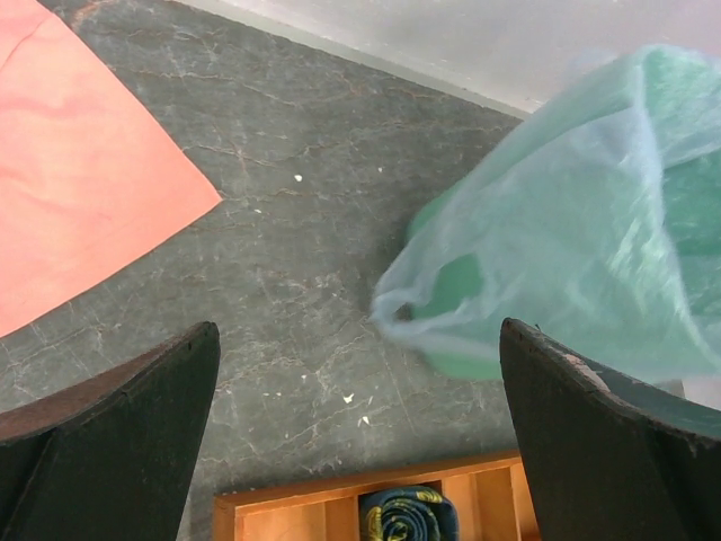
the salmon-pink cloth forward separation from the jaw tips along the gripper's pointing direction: 18.1 cm.
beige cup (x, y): Not found.
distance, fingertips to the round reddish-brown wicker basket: Not found.
